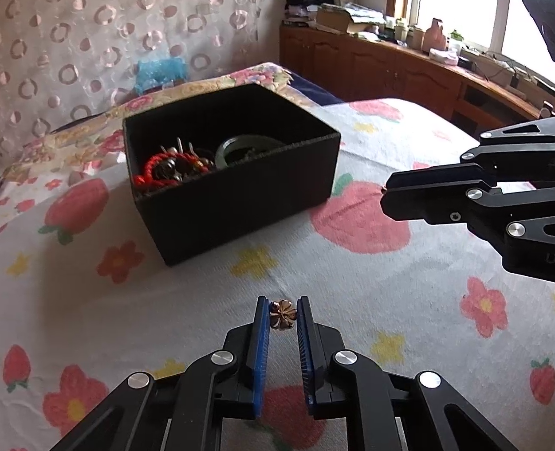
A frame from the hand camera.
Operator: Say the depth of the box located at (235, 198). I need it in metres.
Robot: Around 0.151 metres.
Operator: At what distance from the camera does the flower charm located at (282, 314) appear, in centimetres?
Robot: The flower charm located at (282, 314) sits about 12.0 centimetres away.
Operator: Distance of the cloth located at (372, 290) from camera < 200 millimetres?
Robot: Yep.
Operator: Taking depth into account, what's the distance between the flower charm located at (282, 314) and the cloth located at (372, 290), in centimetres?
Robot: That's roughly 6.1 centimetres.
